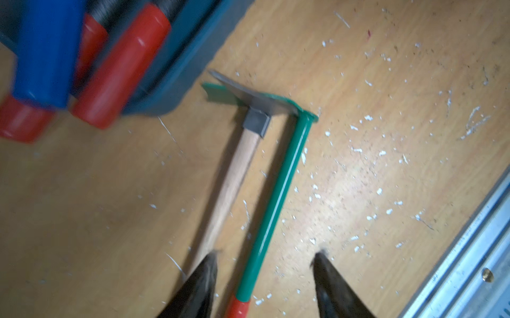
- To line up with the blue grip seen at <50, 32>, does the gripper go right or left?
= left
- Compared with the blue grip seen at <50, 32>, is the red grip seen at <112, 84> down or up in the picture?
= down
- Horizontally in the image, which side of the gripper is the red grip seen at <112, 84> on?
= left
